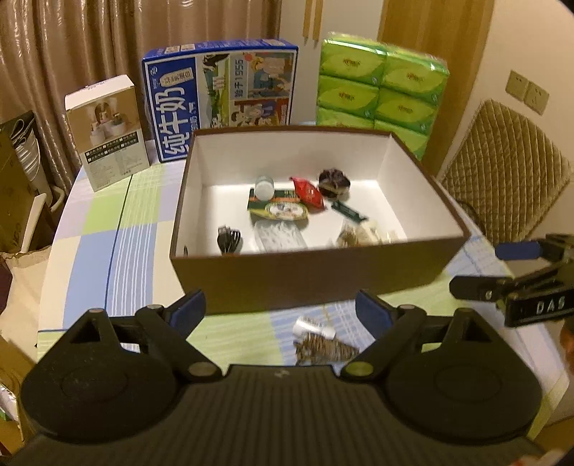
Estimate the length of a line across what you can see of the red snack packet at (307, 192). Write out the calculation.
Actual span ≈ 6.5 cm
Opposite edges: (296, 177), (319, 208)
Span in pixels = √((319 − 296)² + (208 − 177)²) = 39 px
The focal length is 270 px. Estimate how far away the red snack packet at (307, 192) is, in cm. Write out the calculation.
Depth = focal length × actual span ÷ span in pixels = 270 × 6.5 ÷ 39 = 45.0 cm
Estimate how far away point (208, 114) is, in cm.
46.1
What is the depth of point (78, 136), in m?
0.34
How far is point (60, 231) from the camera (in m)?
0.36
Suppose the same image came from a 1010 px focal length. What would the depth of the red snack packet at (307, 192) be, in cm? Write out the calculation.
Depth = focal length × actual span ÷ span in pixels = 1010 × 6.5 ÷ 39 = 168.3 cm
